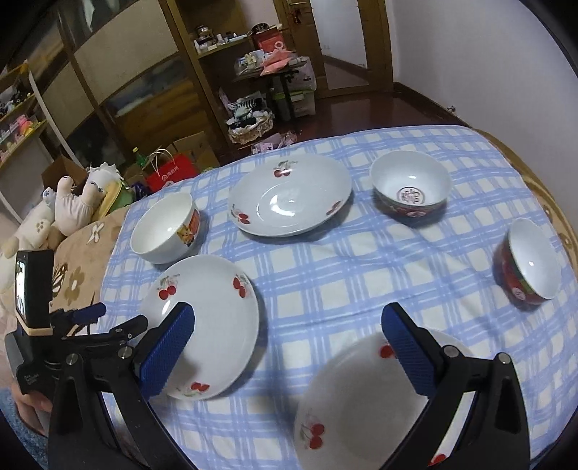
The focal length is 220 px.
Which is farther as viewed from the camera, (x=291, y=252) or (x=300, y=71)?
(x=300, y=71)

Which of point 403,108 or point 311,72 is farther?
point 403,108

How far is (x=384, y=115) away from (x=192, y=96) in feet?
4.332

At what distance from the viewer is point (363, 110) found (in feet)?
4.739

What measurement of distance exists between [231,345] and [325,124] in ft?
4.853

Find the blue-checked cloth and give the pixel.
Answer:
(343, 260)

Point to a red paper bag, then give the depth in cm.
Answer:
(171, 171), 89.7 cm

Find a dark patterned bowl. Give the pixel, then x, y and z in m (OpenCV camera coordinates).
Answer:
(409, 188), at (0.177, -0.075, 0.286)

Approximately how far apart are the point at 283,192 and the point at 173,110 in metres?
1.249

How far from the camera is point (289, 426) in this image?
0.536ft

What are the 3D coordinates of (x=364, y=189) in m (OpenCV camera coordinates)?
(0.114, -0.076, 0.317)

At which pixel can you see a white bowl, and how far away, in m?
[164, 228], 0.366 m

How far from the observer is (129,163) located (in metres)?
1.245

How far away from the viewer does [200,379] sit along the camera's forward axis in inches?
8.09

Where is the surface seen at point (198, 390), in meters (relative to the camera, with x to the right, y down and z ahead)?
(-0.098, 0.164, 0.188)

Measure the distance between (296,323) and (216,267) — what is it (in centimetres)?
12.6

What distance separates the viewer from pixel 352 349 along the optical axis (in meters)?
0.179

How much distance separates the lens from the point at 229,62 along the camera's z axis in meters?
1.043

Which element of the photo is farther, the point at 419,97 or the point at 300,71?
the point at 419,97

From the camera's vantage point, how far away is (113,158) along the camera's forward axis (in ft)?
4.058

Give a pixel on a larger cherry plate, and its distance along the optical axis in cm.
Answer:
[289, 195], 34.9 cm

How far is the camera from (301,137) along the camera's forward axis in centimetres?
128.7

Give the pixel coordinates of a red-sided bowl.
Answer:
(527, 260)
